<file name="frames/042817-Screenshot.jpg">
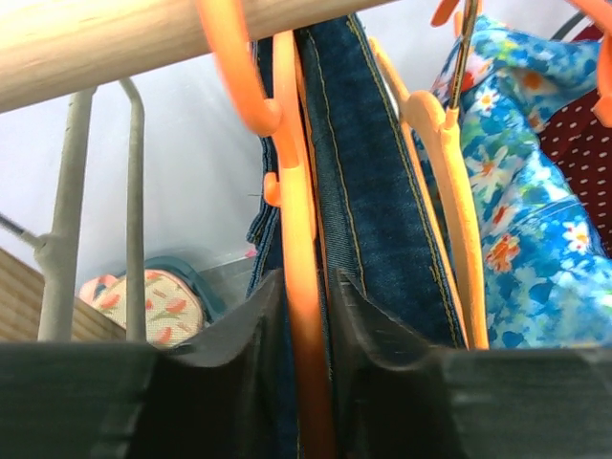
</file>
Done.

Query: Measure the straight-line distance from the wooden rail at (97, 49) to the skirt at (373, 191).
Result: approximately 10.1 cm
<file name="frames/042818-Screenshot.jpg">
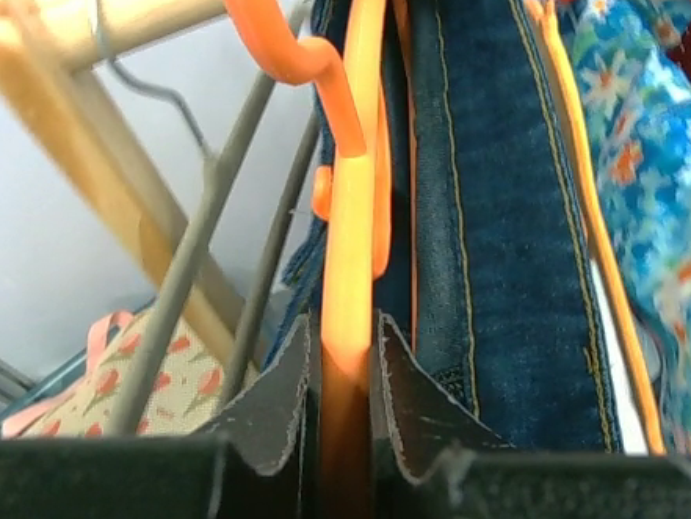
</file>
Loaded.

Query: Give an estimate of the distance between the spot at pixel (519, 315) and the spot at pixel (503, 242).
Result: approximately 2.4 cm
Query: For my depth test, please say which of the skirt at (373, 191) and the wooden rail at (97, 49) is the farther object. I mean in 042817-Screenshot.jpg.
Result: the skirt
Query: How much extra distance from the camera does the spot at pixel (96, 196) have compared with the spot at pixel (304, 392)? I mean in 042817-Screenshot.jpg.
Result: approximately 40.8 cm
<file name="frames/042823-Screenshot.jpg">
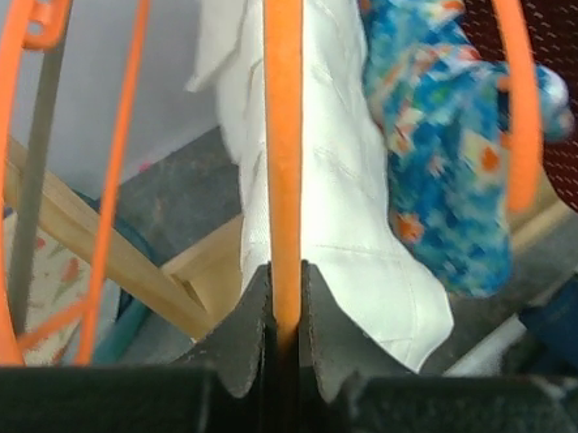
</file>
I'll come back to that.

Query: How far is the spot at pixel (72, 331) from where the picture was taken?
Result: approximately 58.4 cm
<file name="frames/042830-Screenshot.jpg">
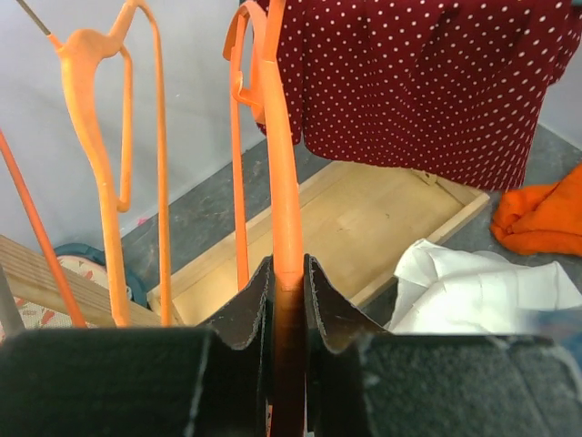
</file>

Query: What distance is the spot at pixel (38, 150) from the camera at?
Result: approximately 53.2 cm
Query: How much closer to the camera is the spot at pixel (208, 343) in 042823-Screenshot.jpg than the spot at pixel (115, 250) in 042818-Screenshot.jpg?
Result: 60.4 cm
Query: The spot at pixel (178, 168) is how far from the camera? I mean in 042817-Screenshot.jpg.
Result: approximately 51.3 cm
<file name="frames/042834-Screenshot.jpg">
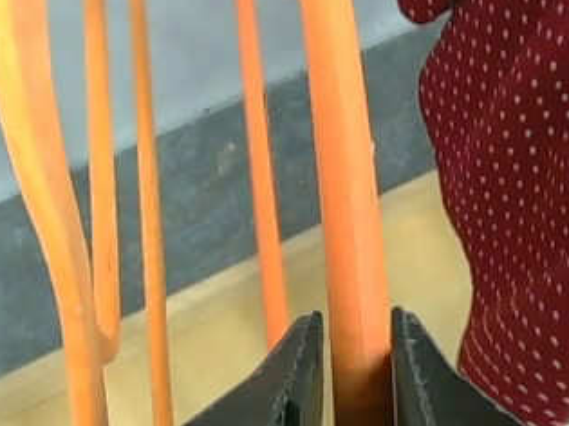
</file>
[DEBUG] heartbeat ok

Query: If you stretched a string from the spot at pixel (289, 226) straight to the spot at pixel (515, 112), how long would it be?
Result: approximately 32.6 cm
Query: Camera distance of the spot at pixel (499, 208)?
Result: approximately 39.6 cm
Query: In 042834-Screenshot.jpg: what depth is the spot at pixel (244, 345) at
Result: approximately 59.9 cm
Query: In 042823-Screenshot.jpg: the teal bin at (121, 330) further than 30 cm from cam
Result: yes
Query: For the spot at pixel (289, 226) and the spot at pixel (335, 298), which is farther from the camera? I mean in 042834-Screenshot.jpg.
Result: the spot at pixel (289, 226)
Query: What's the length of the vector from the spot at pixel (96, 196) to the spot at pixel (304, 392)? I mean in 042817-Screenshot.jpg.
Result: approximately 51.2 cm
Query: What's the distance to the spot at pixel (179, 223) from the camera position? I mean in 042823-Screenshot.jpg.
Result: approximately 72.2 cm
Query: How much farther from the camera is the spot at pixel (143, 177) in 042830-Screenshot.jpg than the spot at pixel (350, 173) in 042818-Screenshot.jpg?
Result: 54.7 cm
